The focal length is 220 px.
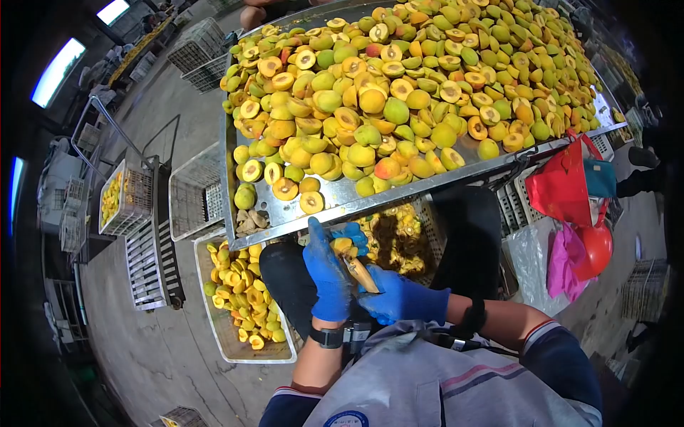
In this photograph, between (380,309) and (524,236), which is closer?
(380,309)

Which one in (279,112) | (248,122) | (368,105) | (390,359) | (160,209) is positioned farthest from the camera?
(160,209)

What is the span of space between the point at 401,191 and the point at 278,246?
0.989 ft

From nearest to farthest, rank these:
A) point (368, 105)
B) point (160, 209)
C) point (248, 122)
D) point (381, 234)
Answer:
point (368, 105) → point (248, 122) → point (381, 234) → point (160, 209)

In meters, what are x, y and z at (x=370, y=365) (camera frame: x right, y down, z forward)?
(0.032, 0.213, 0.259)

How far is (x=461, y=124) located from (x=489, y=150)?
0.107m

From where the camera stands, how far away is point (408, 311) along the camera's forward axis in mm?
280

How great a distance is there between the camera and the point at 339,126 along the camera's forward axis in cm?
50.3

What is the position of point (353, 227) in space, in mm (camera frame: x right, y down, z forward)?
(9, 17, 338)

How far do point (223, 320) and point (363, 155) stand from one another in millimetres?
864

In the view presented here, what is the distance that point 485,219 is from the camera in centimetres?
39.1

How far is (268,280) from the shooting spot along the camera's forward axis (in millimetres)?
444

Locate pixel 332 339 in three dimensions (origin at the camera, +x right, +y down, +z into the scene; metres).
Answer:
(-0.023, 0.190, 0.300)

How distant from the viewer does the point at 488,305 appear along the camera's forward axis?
25.1 centimetres

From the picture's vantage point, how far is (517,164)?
0.462 meters

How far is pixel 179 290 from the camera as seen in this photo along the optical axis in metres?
1.079

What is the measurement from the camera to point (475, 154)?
0.534 metres

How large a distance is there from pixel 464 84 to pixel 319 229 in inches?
22.05

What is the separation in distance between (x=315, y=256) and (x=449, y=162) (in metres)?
0.377

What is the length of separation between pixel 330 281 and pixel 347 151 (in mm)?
312

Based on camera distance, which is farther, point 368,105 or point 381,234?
point 381,234

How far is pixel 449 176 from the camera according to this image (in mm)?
458

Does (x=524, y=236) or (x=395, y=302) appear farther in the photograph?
(x=524, y=236)
